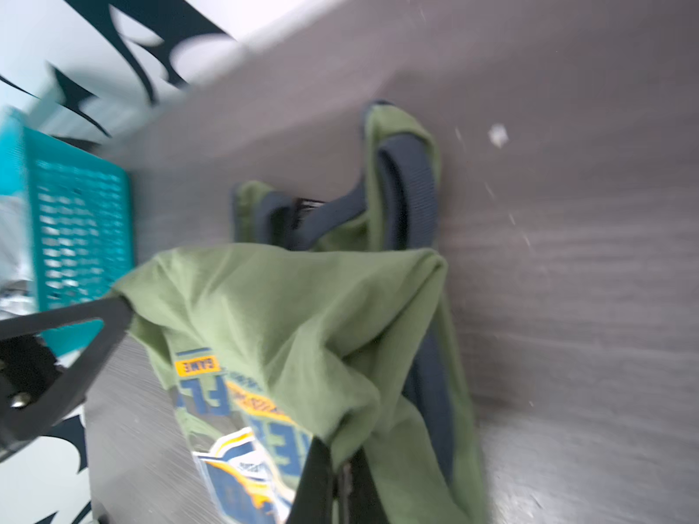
Prompt: What's the as-the-crow-flies distance from the spot at pixel <40, 99> to the spot at pixel <119, 76>?
Options: 14.1 centimeters | 7.4 centimeters | 3.9 centimeters
Response: 14.1 centimeters

Prompt: Of the spot at pixel <469, 44> and the spot at pixel <119, 76>, which has the smaller depth?
Options: the spot at pixel <119, 76> | the spot at pixel <469, 44>
Response: the spot at pixel <469, 44>

Prompt: How far back from the lens is the spot at pixel <587, 439>?
Options: 7.1 centimeters | 51.1 centimeters | 13.7 centimeters | 26.5 centimeters
Response: 13.7 centimeters

Prompt: Does the gap between the lens and the spot at pixel <48, 270> exceed 20 centimeters?
Options: Yes | No
Response: Yes

